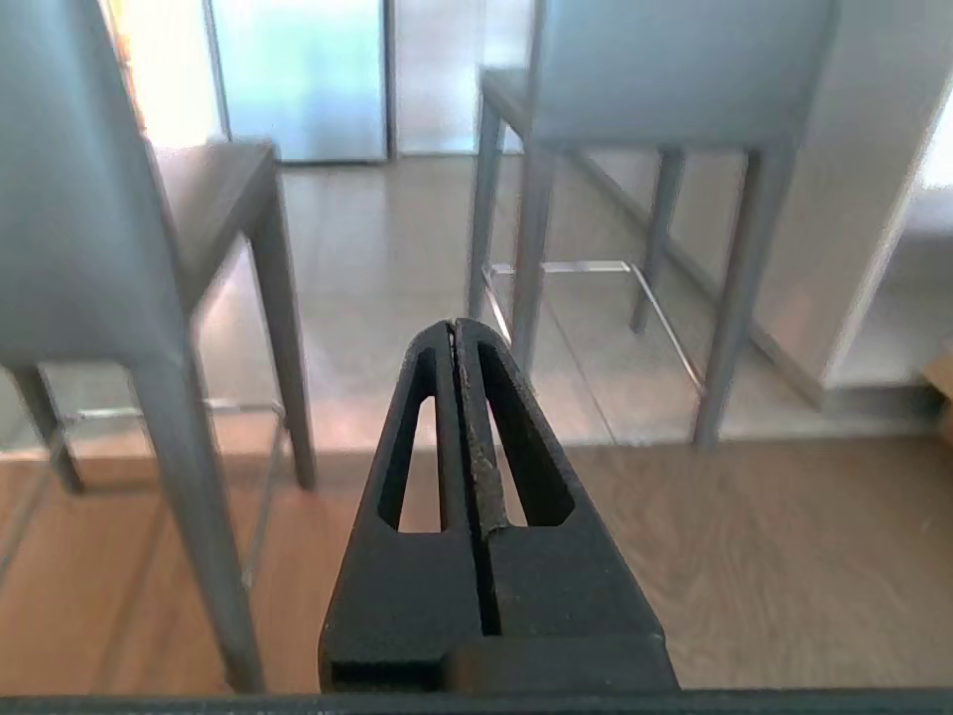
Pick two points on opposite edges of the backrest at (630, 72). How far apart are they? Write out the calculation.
Physical span ≈ 37.6 cm
Opposite edges: (529, 72), (817, 72)
Span in pixels = 817 − 529 = 288 px
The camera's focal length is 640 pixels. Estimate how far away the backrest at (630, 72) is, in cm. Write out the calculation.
Depth = focal length × physical span / span in pixels = 640 × 37.6 / 288 = 83.6 cm
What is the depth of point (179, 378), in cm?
45.5
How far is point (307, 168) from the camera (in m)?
2.605
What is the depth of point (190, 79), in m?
2.515
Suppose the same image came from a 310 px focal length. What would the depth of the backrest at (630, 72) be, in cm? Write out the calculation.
Depth = focal length × physical span / span in pixels = 310 × 37.6 / 288 = 40.5 cm
